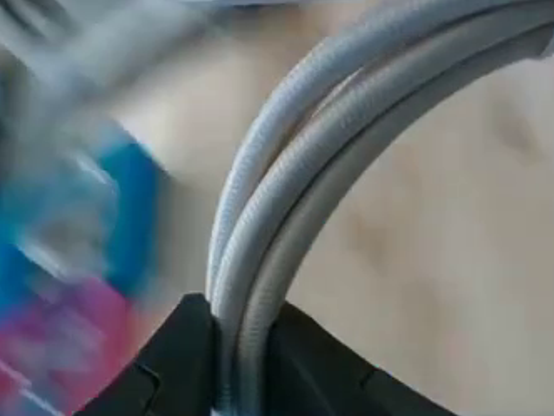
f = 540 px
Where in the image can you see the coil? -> (346,147)
